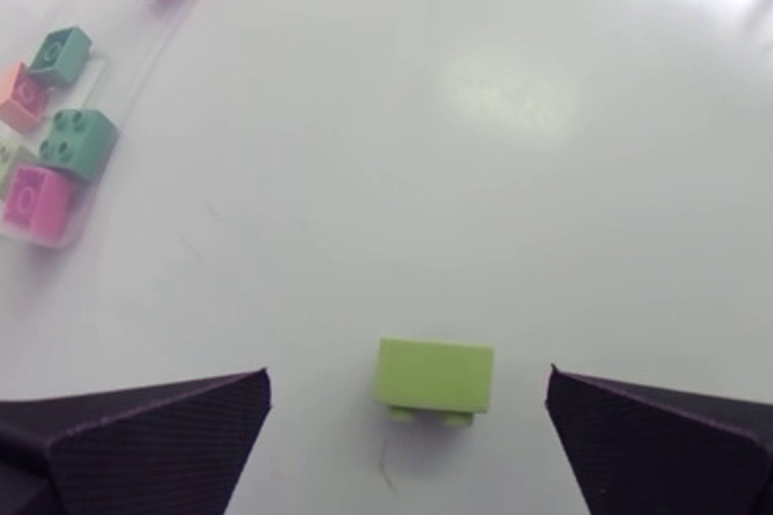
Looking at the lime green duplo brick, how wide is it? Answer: 0.8 inches wide.
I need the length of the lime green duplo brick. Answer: I'd guess 1.3 inches.
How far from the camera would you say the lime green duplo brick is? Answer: 4.7 inches.
